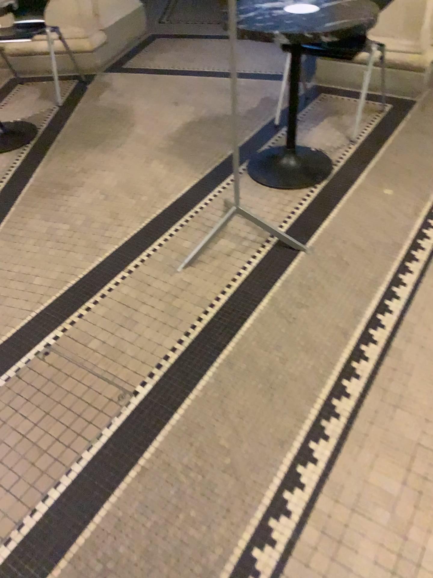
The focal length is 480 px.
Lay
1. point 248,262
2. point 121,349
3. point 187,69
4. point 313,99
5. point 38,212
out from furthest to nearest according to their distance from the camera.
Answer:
point 187,69 > point 313,99 > point 38,212 > point 248,262 > point 121,349

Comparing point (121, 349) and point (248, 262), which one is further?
point (248, 262)

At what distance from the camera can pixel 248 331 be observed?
165 centimetres

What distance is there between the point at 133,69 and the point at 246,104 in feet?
3.87

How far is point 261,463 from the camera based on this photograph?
4.25 feet

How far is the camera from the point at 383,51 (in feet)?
9.35

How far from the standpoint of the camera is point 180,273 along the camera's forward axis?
1901mm

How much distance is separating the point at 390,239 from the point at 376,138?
951mm

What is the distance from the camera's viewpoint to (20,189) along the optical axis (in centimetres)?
247

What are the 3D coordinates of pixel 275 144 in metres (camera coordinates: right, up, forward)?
(0.33, 0.77, 2.66)

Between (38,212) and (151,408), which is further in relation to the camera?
(38,212)

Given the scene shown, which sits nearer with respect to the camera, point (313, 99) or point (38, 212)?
point (38, 212)

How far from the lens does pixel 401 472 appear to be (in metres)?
1.25

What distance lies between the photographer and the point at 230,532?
45.9 inches

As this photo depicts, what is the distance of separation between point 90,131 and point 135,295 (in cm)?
159

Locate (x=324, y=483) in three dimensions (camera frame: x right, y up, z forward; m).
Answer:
(0.28, -0.52, 1.24)

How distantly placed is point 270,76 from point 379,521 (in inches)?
122

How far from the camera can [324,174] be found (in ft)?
7.83

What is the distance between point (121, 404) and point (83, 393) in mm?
136

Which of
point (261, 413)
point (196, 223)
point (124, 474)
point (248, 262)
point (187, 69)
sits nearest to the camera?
point (124, 474)

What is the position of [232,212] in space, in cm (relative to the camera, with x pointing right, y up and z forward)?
(8, 32, 215)

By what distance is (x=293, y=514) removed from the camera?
46.7 inches

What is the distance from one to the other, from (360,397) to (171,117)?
7.38 ft
